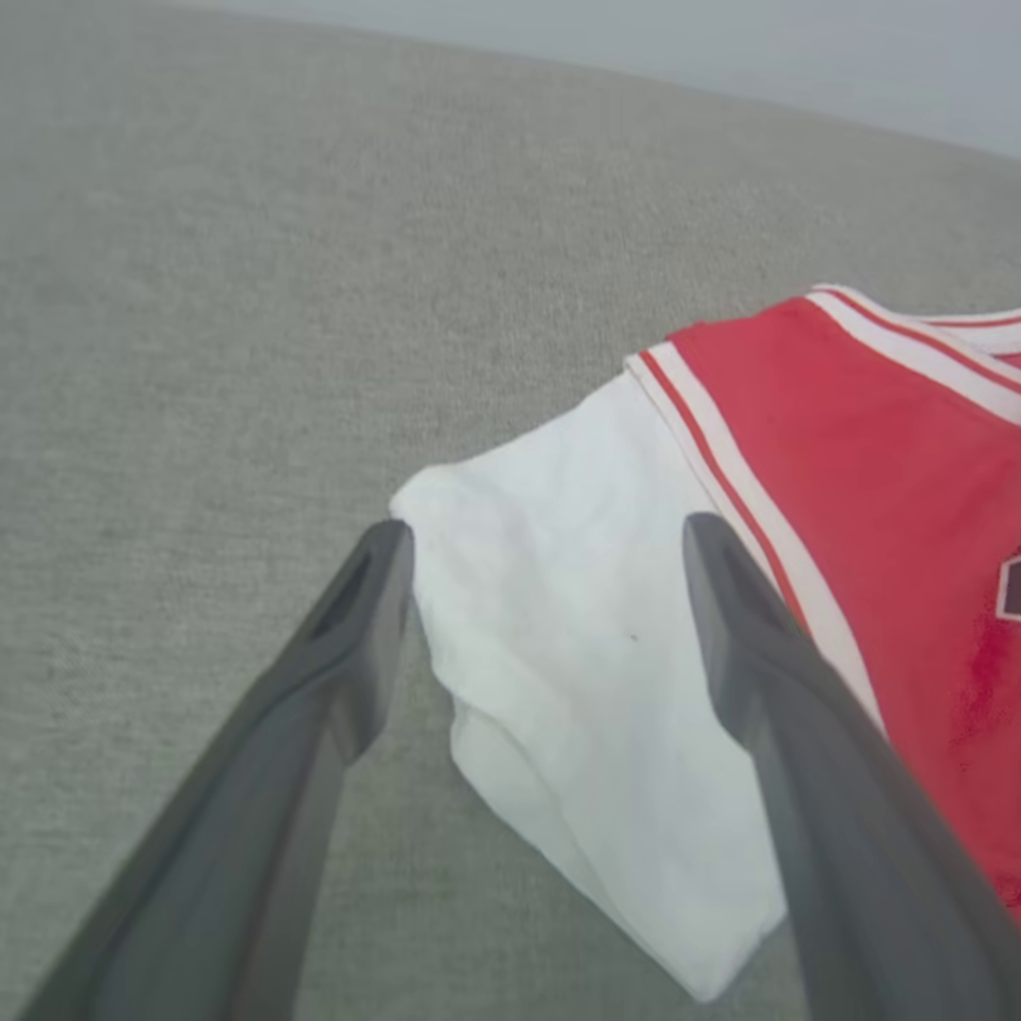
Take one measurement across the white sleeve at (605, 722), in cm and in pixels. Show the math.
Physical size: about 13.8 cm
Edges: (532, 432), (668, 972)
Size in pixels = sqrt((668 - 532)^2 + (972 - 432)^2) = 557 px
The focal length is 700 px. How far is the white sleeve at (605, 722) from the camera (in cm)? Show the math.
Depth = focal length * physical size / size in pixels = 700 * 13.8 / 557 = 17.3 cm
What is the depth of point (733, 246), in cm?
28.5
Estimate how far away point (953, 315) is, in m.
0.28
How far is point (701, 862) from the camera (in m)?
0.16
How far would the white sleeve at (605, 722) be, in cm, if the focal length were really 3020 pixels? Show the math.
Depth = focal length * physical size / size in pixels = 3020 * 13.8 / 557 = 74.8 cm
